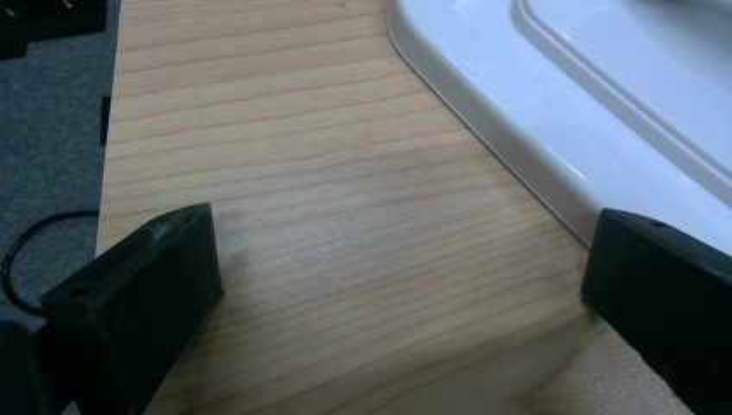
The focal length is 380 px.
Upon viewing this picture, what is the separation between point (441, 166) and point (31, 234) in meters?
1.02

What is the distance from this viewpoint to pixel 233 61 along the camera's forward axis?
0.438 feet

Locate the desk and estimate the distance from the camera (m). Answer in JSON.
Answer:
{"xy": [330, 215], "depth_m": 0.109}

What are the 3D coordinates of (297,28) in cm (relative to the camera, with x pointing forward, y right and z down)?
(14.0, -2.6, -6.7)

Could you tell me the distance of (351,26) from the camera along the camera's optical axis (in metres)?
0.14

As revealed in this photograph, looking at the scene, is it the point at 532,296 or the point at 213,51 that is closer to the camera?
the point at 532,296

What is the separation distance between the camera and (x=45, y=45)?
1.04 meters

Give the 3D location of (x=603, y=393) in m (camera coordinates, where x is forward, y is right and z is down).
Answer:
(0.090, 0.057, 0.045)

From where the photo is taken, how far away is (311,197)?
112 millimetres

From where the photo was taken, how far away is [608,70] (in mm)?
123

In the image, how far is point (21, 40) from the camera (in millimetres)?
1039

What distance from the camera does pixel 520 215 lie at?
0.11m

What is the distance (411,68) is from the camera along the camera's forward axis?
0.435ft

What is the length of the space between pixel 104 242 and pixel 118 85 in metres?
0.06

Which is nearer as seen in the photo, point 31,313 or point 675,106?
point 675,106

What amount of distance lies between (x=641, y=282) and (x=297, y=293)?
76 mm
